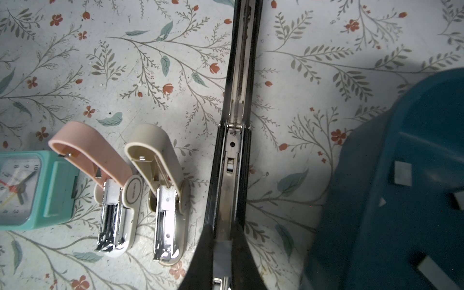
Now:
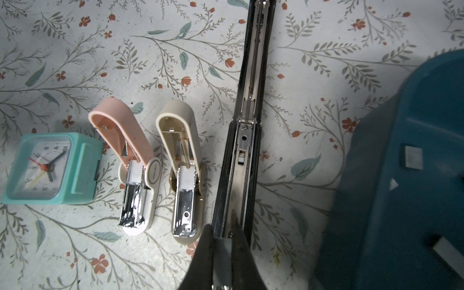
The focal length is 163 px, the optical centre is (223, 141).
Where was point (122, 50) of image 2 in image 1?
[98, 53]
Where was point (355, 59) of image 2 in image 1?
[347, 65]
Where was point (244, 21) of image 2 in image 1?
[230, 20]
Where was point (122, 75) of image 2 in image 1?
[99, 82]
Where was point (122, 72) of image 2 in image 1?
[99, 78]
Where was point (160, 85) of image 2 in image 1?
[140, 94]
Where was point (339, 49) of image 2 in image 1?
[330, 54]
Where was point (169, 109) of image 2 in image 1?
[138, 138]
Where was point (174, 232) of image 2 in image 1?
[154, 255]
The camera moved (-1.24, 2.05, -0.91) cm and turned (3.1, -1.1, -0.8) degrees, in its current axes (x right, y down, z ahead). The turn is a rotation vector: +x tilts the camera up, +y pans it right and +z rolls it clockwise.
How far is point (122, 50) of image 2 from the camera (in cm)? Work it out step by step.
In image 1: (98, 53)
Lens distortion: small, but non-square pixels can throw off triangulation
Depth ≈ 20.4 cm
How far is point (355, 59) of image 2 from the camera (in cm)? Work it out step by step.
In image 1: (347, 65)
Lens distortion: small, but non-square pixels can throw off triangulation
Depth ≈ 17.2 cm
